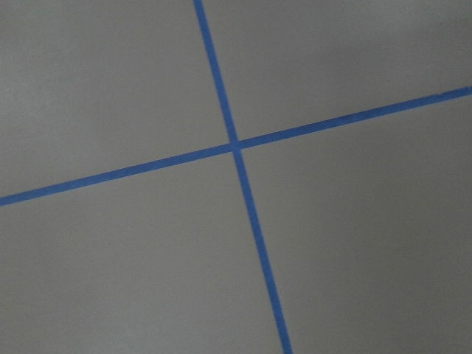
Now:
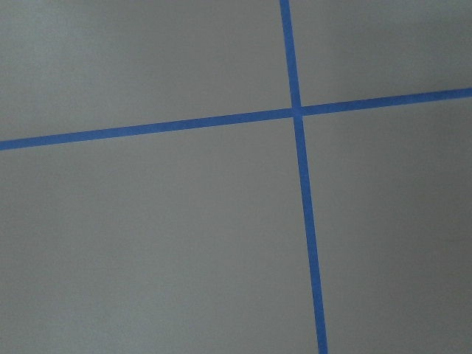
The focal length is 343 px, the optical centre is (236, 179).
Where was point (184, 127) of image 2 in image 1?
[130, 173]
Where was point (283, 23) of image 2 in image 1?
[212, 65]
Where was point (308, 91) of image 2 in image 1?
[243, 125]
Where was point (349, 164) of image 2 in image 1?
[291, 189]
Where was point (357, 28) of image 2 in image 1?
[281, 61]
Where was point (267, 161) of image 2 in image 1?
[213, 196]
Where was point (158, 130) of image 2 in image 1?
[106, 179]
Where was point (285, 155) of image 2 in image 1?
[229, 189]
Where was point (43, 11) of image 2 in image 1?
out of view
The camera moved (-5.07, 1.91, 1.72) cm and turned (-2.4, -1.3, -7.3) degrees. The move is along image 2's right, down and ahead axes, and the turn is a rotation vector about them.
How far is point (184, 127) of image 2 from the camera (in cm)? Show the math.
Same point in image 1: (130, 173)
Lens distortion: small
Without the rotation = (130, 173) rotated by (2.4, 1.3, 7.3) degrees = (141, 146)
Parallax in x = 141 - 184 = -43 px
Pixels from centre = 141 - 236 = -95 px
Depth = (focal length * move right - pixels from centre * move ahead) / parallax = (343 * (-5.07) - (-95) * 1.72) / (-43) = (-1739.01 - (-163.4)) / (-43) = -1575.61 / (-43) = 36.6 cm
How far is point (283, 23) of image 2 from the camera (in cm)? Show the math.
Same point in image 1: (212, 65)
Lens distortion: small
Without the rotation = (212, 65) rotated by (2.4, 1.3, 7.3) degrees = (235, 47)
Parallax in x = 235 - 283 = -48 px
Pixels from centre = 235 - 236 = -1 px
Depth = (focal length * move right - pixels from centre * move ahead) / parallax = (343 * (-5.07) - (-1) * 1.72) / (-48) = (-1739.01 - (-1.72)) / (-48) = -1737.29 / (-48) = 36.2 cm
